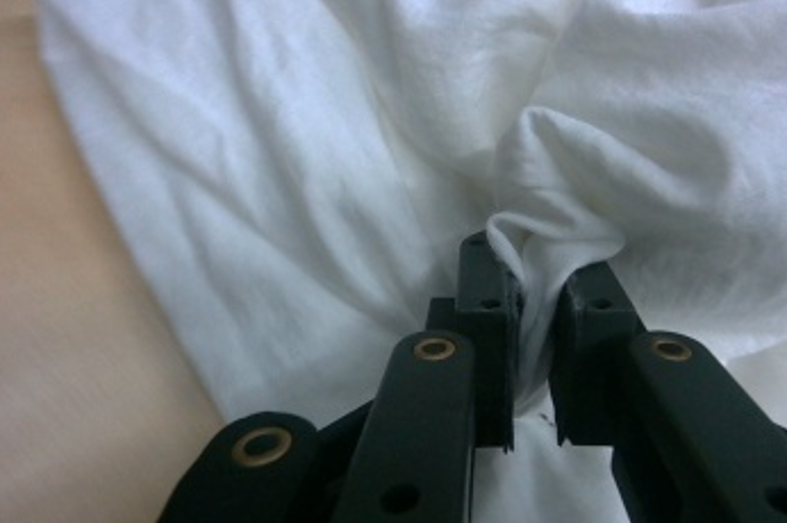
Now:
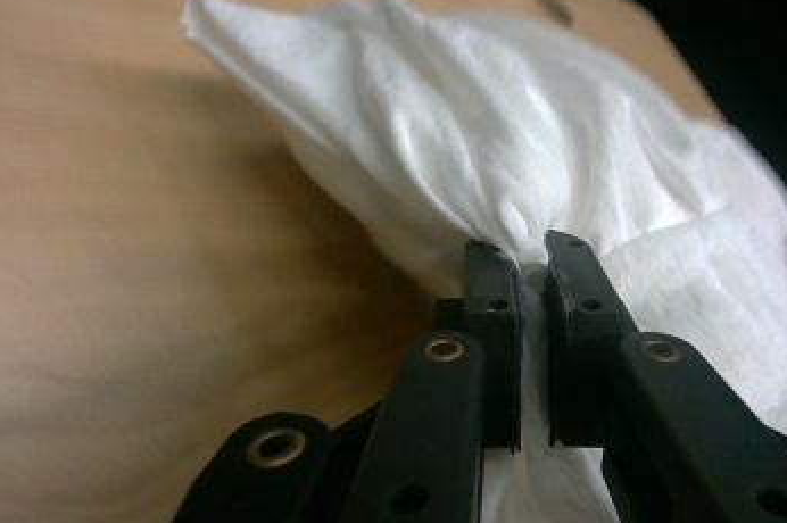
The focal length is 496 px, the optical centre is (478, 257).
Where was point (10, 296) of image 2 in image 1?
out of view
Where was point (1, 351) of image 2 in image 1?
out of view
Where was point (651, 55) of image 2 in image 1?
out of view
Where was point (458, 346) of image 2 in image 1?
on the gripper
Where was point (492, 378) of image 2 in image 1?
on the gripper
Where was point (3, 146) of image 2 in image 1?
out of view
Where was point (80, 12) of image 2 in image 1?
out of view
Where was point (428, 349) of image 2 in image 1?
on the gripper
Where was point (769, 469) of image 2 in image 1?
on the gripper
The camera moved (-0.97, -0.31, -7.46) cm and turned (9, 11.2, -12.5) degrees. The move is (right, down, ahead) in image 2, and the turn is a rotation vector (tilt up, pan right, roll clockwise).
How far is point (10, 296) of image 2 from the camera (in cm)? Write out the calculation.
In image 1: out of view, so can't triangulate
Estimated depth ≈ 12.6 cm
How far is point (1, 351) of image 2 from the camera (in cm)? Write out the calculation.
In image 1: out of view, so can't triangulate
Estimated depth ≈ 11.9 cm
